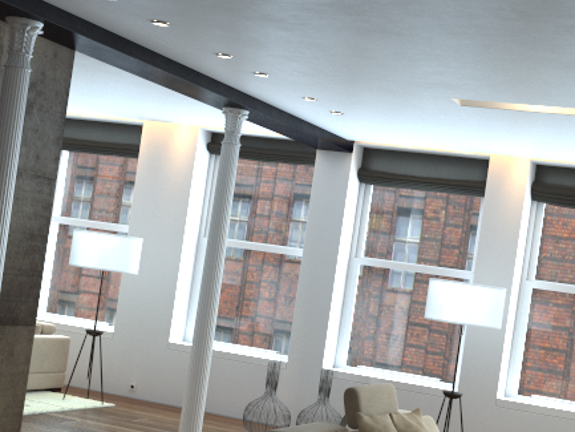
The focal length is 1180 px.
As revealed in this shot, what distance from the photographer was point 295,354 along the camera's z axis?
12088 millimetres

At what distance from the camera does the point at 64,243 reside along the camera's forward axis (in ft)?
45.0

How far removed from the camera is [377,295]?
1215 centimetres

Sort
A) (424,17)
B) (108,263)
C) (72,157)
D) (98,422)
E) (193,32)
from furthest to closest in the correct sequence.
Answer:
1. (72,157)
2. (108,263)
3. (98,422)
4. (193,32)
5. (424,17)

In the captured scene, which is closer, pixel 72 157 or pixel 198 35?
pixel 198 35

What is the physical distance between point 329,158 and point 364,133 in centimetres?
104

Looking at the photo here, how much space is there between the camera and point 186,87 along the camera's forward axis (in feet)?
29.9

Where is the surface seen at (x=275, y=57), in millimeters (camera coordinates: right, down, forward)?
(-76, -1045, 7869)

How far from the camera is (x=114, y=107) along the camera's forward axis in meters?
12.0

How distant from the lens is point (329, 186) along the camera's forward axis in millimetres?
12121

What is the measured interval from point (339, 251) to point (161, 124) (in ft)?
8.30

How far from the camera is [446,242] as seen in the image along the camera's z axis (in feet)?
39.2

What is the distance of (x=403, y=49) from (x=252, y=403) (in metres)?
6.10

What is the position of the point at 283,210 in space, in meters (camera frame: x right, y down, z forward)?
(-0.04, -0.05, 12.71)

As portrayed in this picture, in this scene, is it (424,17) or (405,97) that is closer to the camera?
(424,17)

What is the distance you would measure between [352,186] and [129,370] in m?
3.17

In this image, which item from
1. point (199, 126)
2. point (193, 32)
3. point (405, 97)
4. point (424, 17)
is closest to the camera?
point (424, 17)

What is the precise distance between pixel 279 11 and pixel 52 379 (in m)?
6.98

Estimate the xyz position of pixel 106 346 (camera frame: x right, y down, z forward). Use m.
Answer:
(-1.98, 1.43, 12.98)

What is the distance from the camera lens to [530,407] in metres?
11.1

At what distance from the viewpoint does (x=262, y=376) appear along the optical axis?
12211 mm

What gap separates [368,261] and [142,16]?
5590 mm

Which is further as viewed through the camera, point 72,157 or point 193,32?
point 72,157
